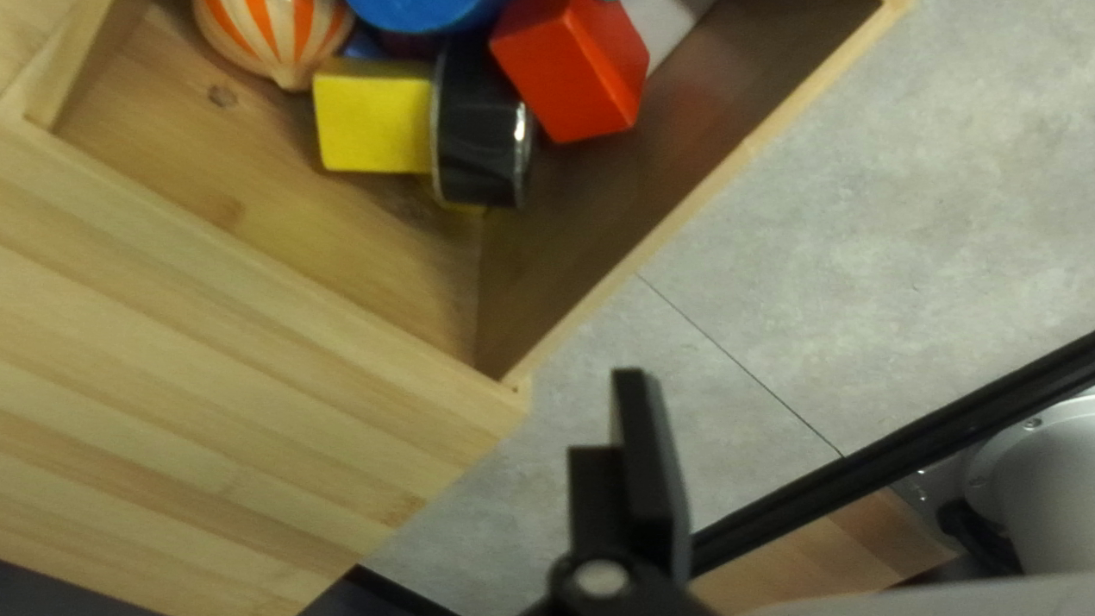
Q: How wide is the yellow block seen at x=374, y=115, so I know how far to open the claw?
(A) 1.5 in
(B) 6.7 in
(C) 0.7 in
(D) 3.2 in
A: (A)
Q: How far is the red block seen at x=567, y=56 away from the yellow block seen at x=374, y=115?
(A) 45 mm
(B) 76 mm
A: (B)
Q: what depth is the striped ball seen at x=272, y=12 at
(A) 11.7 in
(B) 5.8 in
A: (A)
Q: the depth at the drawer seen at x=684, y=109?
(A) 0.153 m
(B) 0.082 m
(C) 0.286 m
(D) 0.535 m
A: (C)
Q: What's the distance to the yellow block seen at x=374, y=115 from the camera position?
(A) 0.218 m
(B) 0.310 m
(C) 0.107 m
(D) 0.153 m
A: (B)
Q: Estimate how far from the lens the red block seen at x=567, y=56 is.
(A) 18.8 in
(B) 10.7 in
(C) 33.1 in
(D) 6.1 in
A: (B)
